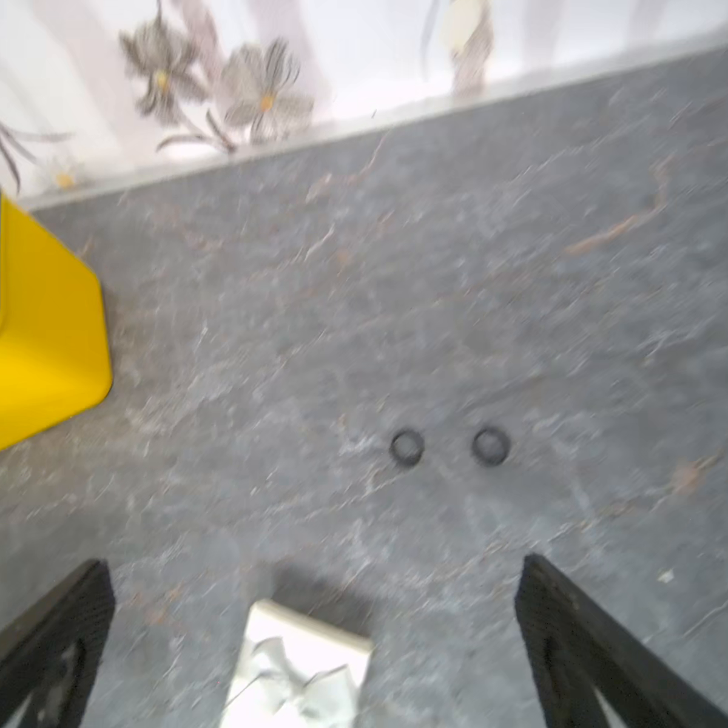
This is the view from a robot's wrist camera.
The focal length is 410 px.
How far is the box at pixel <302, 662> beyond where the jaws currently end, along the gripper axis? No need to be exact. 3 inches
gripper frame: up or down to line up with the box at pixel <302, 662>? down
